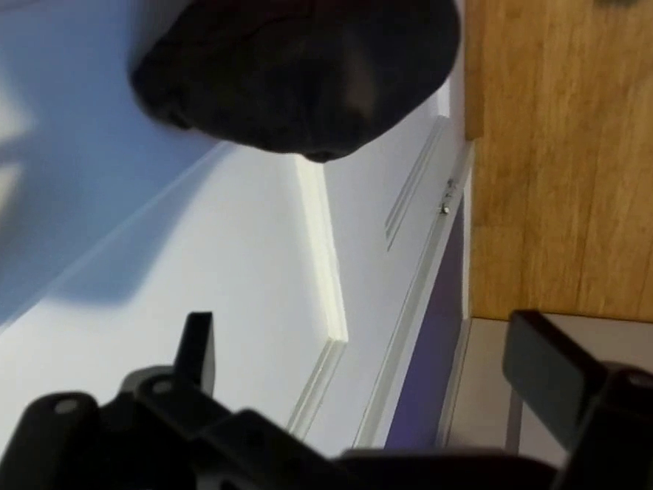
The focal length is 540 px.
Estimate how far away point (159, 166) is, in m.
0.280
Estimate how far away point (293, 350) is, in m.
0.469
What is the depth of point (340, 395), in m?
0.554
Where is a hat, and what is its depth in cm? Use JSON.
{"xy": [297, 75], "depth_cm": 23.3}
